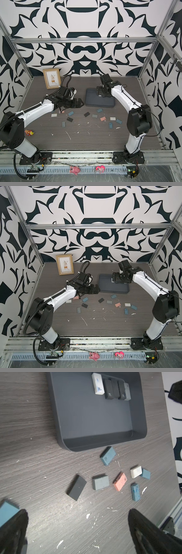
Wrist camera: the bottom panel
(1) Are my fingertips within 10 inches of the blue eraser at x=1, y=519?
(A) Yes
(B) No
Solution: A
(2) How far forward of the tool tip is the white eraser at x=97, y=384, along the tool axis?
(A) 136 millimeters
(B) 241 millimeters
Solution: B
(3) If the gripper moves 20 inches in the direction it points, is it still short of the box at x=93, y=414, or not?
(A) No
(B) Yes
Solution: A
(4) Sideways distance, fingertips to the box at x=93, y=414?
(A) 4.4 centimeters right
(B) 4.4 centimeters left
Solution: A
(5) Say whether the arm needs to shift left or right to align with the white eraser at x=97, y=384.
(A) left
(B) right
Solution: B
